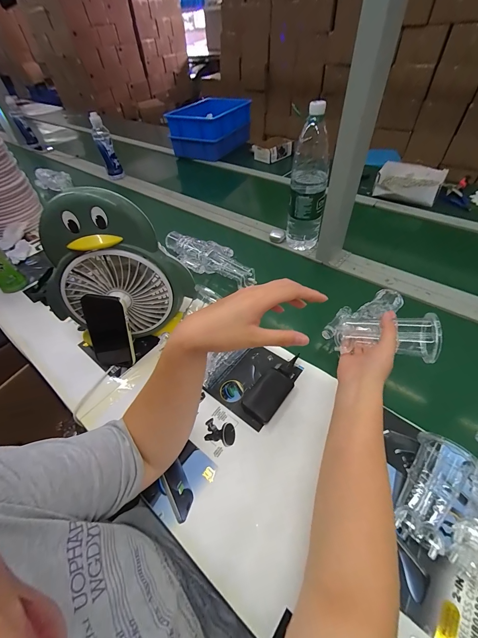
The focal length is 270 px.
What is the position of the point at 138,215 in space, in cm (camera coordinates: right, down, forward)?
(-15.3, -15.7, 40.7)

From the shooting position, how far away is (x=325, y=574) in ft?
0.825

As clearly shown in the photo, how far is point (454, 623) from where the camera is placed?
0.290 m

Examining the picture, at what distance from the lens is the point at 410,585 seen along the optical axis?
312 millimetres

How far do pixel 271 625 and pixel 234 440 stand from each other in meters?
0.199

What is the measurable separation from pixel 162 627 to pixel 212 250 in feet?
2.098

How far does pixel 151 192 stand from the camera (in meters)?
1.103

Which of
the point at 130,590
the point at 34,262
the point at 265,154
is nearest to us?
the point at 130,590

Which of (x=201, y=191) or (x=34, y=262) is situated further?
(x=201, y=191)

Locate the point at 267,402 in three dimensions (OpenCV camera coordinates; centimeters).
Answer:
(4.9, 14.2, 45.4)

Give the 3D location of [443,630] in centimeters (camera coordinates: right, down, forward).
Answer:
(22.2, 33.6, 28.8)

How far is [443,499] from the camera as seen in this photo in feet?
1.133

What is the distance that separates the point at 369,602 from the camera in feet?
0.743

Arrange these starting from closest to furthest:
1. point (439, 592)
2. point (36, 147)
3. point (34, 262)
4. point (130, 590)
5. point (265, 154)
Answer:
point (130, 590)
point (439, 592)
point (34, 262)
point (265, 154)
point (36, 147)

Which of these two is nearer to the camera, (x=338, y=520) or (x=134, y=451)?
(x=338, y=520)

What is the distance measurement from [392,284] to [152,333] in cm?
57.3

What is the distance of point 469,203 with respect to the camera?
873 mm

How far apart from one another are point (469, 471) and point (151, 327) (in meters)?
0.546

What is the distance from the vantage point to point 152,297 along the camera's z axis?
0.493m

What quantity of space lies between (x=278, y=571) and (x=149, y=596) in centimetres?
14.9

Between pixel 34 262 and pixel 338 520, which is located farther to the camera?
pixel 34 262

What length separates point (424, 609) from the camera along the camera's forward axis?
29.9cm

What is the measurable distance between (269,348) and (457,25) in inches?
107.63
